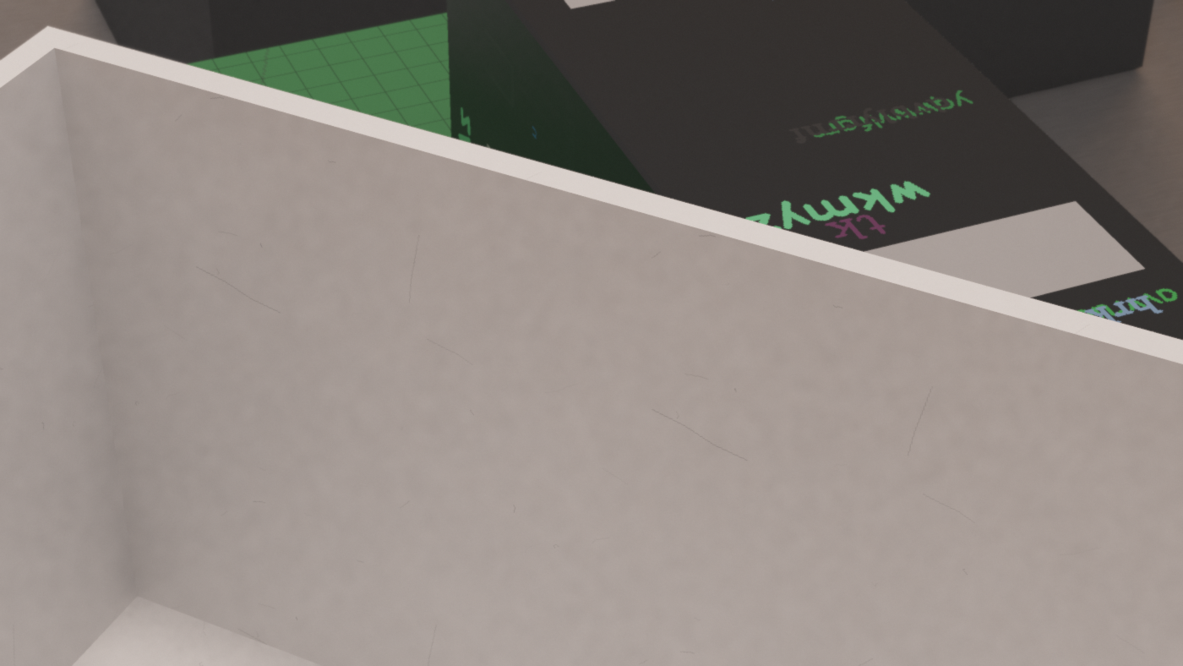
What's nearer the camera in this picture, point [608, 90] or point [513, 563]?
point [513, 563]

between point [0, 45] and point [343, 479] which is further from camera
point [0, 45]

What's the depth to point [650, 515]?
35.4 centimeters

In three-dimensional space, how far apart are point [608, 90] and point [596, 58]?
1.2 centimeters

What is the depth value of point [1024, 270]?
39.7 centimeters

